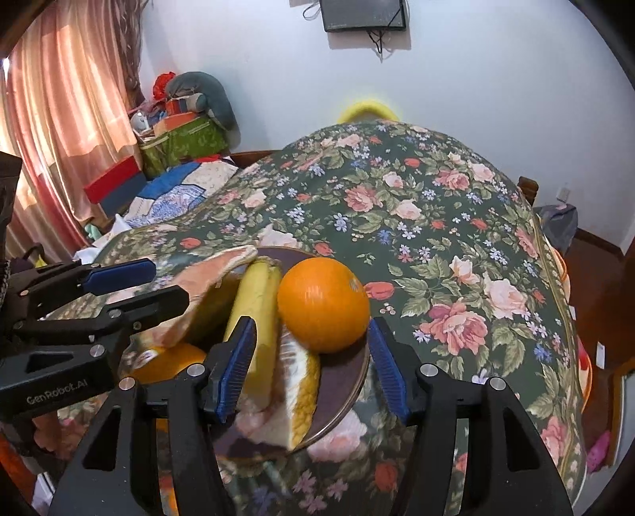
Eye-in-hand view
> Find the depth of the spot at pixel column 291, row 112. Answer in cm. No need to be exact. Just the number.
127
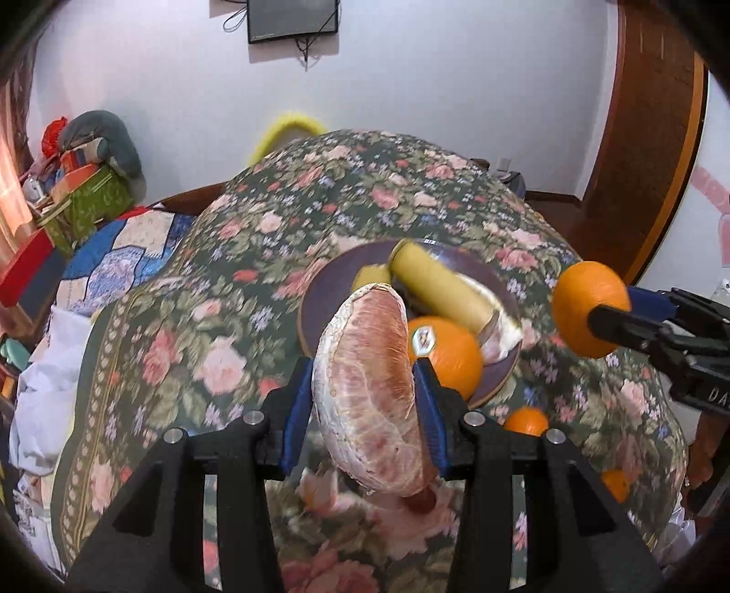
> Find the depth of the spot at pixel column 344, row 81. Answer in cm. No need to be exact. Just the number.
105
